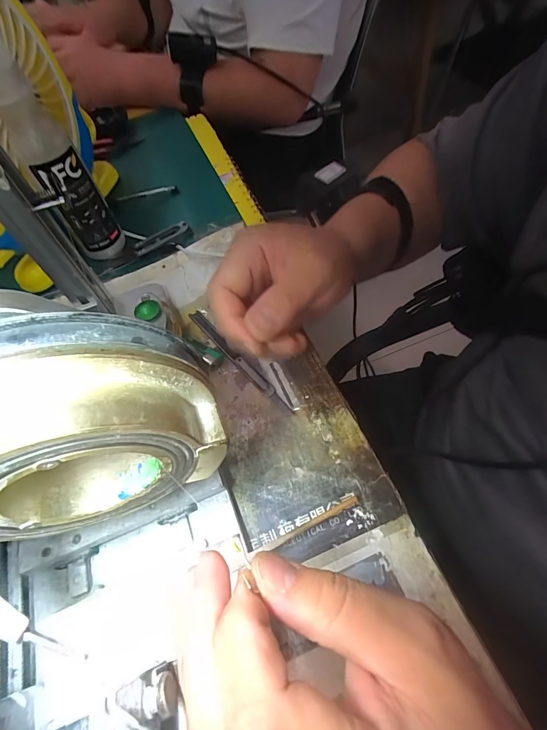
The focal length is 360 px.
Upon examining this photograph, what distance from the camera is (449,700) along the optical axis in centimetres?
10.8

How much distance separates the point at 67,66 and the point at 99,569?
31.32 inches

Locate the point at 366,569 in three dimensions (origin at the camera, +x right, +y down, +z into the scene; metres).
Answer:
(0.064, 0.141, 0.246)

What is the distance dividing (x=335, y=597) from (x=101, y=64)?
0.80 metres

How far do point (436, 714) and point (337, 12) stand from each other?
823 mm

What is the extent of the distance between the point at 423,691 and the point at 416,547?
0.15m

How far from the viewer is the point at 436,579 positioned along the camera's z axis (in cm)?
24.0

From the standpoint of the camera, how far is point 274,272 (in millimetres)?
218

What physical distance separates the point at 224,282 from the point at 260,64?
51.2 cm

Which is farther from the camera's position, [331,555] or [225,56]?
[225,56]

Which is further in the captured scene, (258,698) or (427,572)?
(427,572)

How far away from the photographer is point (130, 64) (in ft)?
1.87

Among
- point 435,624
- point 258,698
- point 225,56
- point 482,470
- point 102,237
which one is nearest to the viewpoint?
point 258,698

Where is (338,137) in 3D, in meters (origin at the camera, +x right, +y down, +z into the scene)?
(0.176, -0.613, 0.964)

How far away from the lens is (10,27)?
1.141 feet

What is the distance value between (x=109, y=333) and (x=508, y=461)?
0.30 m

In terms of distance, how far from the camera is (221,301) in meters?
0.20

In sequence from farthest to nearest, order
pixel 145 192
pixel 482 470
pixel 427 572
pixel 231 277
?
pixel 145 192, pixel 482 470, pixel 427 572, pixel 231 277

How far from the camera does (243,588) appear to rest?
12.1 cm

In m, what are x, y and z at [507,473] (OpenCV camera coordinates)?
(0.181, 0.084, 0.277)

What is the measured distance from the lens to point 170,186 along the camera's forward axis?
45.8 cm

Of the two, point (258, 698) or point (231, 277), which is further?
point (231, 277)

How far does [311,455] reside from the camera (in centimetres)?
28.8
